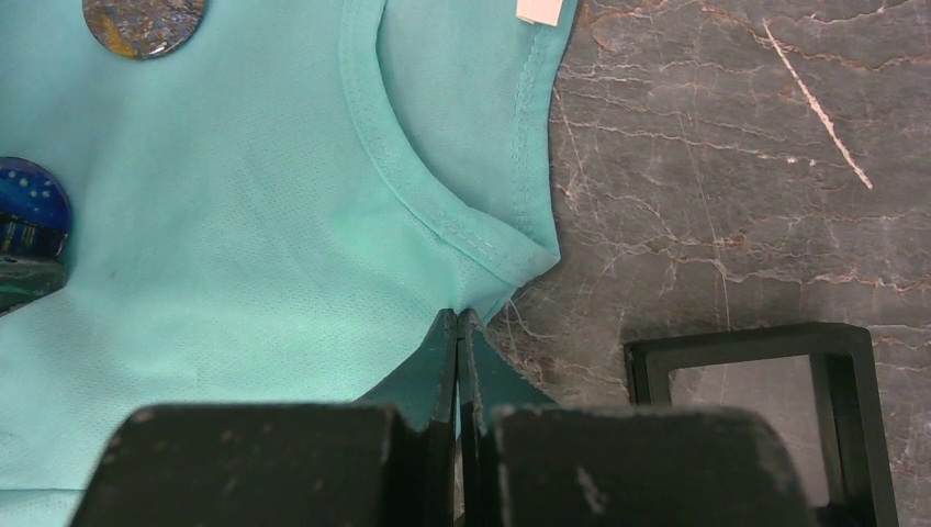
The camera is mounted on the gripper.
I need to move sideways to line up with the blue brooch at column 33, row 200, and the move is 14.1cm to the left.
The along-axis distance from the fingertips to the garment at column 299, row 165 works out to 4.9cm.
The blue brooch at column 33, row 200 lies ahead of the gripper tips, along the gripper axis, by 3.4cm.
Relative to the end effector, the garment falls on the left.
